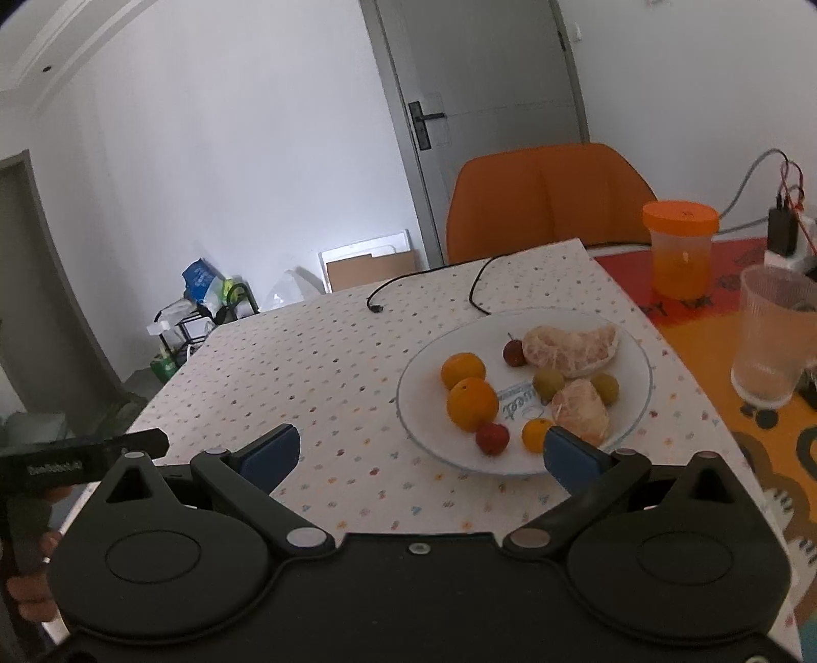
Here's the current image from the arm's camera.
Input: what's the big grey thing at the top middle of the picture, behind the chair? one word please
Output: door
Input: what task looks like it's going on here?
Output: probably picking up or sorting fruit
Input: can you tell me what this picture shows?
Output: a two-fingered gripper is held in front of a spotted table with assorted fruit on it, in a room with white walls and a grey door.
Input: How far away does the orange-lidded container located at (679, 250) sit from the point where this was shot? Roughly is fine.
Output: 362 mm
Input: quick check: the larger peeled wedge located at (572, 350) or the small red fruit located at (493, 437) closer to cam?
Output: the small red fruit
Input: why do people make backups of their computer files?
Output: so they can get their files back if the originals get lost, deleted or damaged.
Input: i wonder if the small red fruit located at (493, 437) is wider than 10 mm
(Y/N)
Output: Y
